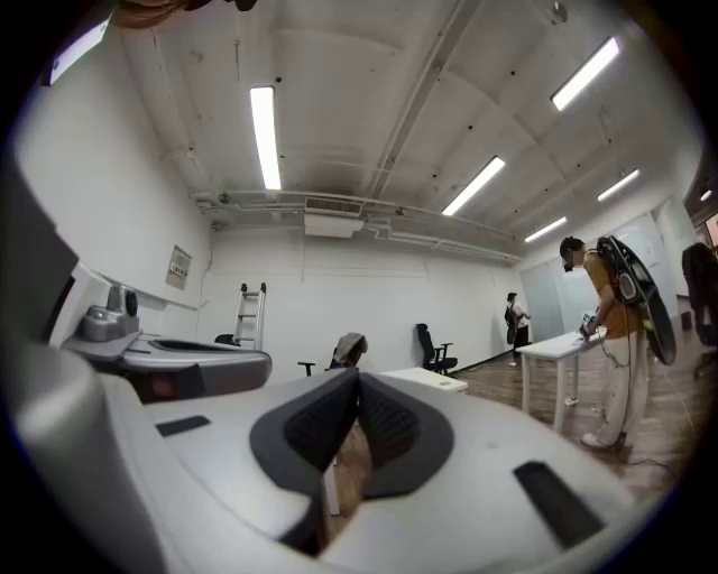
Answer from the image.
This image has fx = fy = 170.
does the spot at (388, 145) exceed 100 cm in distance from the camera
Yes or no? yes
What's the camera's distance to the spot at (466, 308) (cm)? It's 355.0 cm away.
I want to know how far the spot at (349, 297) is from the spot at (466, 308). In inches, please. About 108.9 in apart.
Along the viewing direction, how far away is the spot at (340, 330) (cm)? Estimated at 277.5 cm.
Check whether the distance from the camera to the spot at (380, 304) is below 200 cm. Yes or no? no
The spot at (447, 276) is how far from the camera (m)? I'd say 3.682 m.
